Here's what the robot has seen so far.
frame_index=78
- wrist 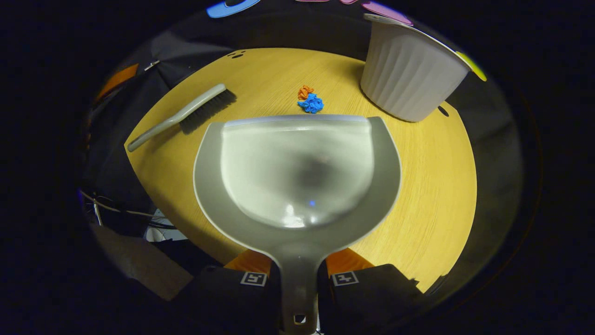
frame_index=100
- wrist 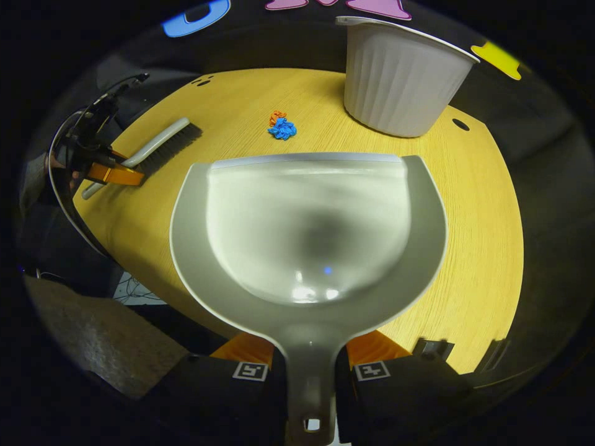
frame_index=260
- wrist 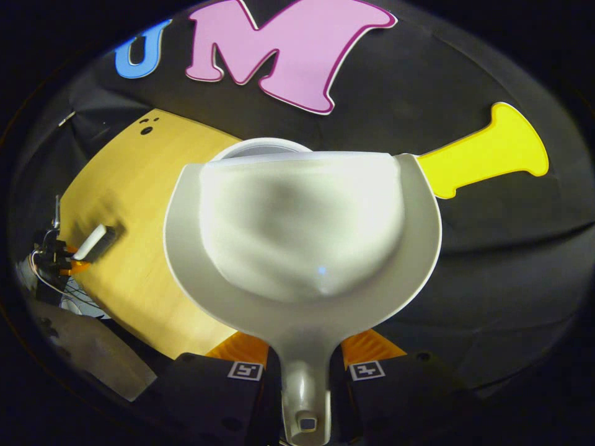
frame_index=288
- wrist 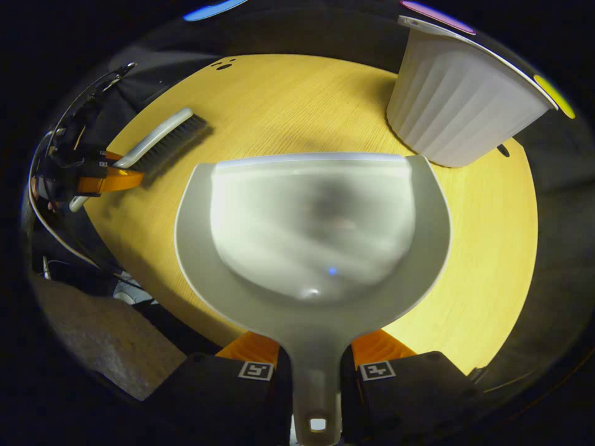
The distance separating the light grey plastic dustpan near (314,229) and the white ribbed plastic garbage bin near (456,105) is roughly 22.5 centimetres.
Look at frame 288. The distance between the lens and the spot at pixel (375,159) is 15.5 centimetres.
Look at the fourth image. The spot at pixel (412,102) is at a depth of 17.9 centimetres.
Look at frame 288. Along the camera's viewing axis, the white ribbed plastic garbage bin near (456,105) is 12.6 centimetres out.
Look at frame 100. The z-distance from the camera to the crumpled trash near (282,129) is 28.7 centimetres.
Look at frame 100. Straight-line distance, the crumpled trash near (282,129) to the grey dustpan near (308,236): 22.6 centimetres.
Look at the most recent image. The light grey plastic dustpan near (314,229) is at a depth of 16.2 centimetres.
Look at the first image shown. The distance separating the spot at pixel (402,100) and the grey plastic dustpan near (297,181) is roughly 25.2 centimetres.
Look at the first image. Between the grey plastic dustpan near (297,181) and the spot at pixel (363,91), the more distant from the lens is the spot at pixel (363,91).
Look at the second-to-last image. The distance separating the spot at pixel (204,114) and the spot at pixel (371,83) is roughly 48.9 centimetres.
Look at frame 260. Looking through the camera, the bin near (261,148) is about 31.1 centimetres away.
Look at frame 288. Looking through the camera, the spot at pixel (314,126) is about 28.7 centimetres away.
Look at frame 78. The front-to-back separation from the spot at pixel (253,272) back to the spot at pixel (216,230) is 10.8 centimetres.
